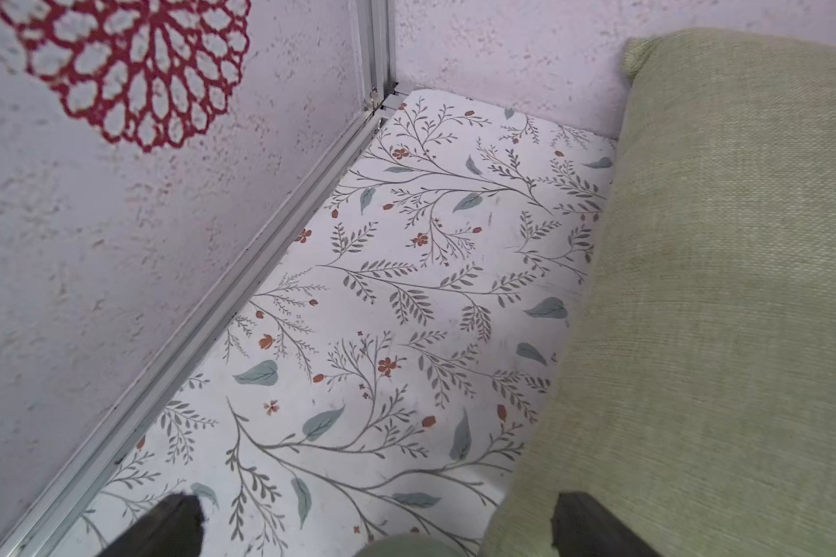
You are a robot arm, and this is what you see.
How far ahead of the fingertips is the green pillow at (759, 415), measured along the gripper's pointing direction? approx. 4.6 cm
For alignment with the green pillow at (759, 415), is a left correction of the hand required? no
